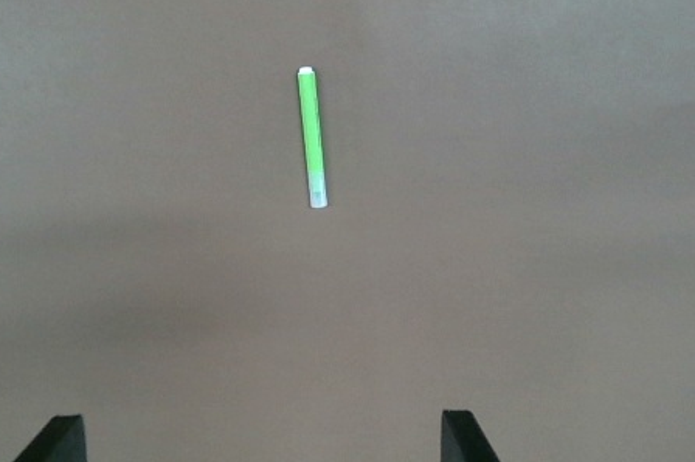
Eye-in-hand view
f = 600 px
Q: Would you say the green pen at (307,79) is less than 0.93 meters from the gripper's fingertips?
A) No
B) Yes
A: B
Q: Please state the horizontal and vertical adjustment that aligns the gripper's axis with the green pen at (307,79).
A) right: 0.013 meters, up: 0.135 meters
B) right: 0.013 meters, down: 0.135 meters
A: A
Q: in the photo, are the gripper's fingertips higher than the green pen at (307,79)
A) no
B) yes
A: A
